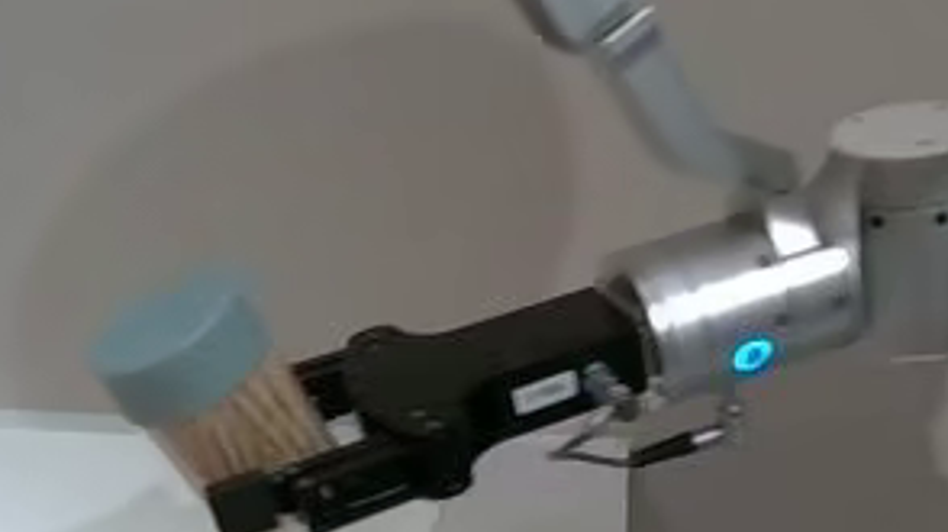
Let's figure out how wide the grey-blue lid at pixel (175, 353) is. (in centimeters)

5 centimeters.

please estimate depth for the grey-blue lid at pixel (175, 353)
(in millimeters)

361 millimeters.

